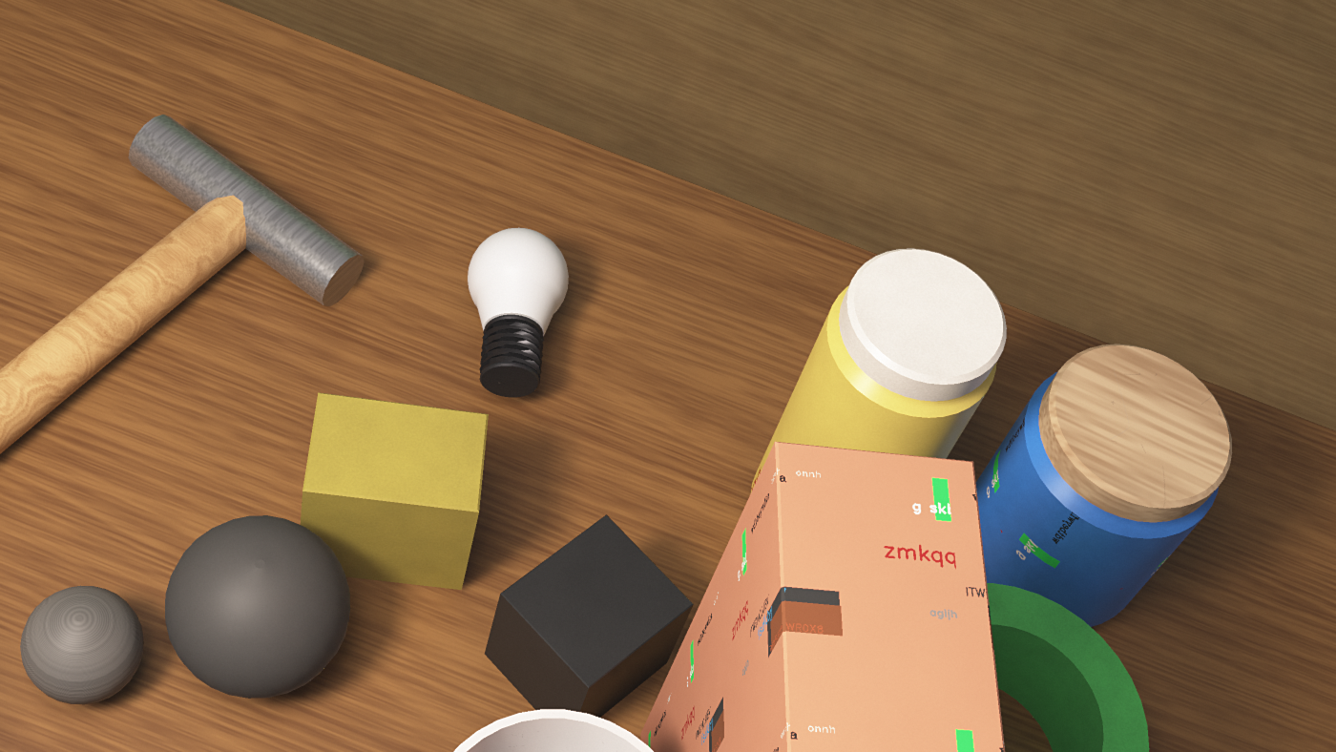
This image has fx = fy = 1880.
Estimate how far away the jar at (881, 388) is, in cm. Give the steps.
Physical span: about 6.3 cm
Endpoints: (809, 355), (965, 427)
Span in the image = sqrt((965 - 809)^2 + (427 - 355)^2) = 172 px
Depth = focal length * physical span / span in the image = 1880 * 6.3 / 172 = 68.9 cm
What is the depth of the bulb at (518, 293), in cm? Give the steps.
Physical span: about 7.2 cm
Endpoints: (518, 228), (518, 396)
Span in the image = 396 - 228 = 168 px
Depth = focal length * physical span / span in the image = 1880 * 7.2 / 168 = 80.6 cm
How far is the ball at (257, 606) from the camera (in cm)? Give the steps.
Physical span: about 6.5 cm
Endpoints: (165, 606), (349, 606)
Span in the image = 349 - 165 = 184 px
Depth = focal length * physical span / span in the image = 1880 * 6.5 / 184 = 66.4 cm
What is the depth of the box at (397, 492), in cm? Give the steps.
Physical span: about 6.4 cm
Endpoints: (304, 481), (479, 503)
Span in the image = sqrt((479 - 304)^2 + (503 - 481)^2) = 176 px
Depth = focal length * physical span / span in the image = 1880 * 6.4 / 176 = 68.4 cm
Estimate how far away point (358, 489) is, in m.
0.691
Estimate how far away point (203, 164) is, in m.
0.807
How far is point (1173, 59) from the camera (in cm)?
210.4
